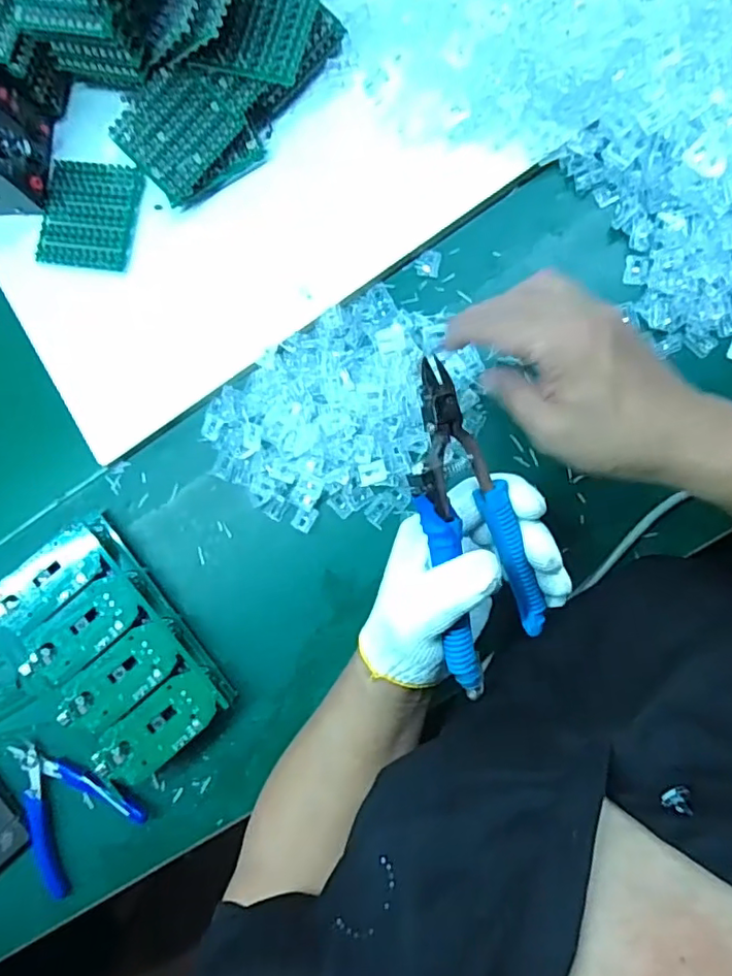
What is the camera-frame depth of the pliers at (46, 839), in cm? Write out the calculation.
Edges: (10, 746), (64, 898)
Real size parallel to the image plane ≈ 12.6 cm
Size in the image = √((64 - 10)² + (898 - 746)²) = 161 px
Focal length ≈ 600 px
Distance = focal length × real size / size in the image = 600 × 12.6 / 161 = 47.0 cm
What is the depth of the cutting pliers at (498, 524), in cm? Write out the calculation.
Edges: (420, 370), (483, 684)
Real size parallel to the image plane ≈ 18.8 cm
Size in the image = √((483 - 420)² + (684 - 370)²) = 320 px
Distance = focal length × real size / size in the image = 600 × 18.8 / 320 = 35.2 cm
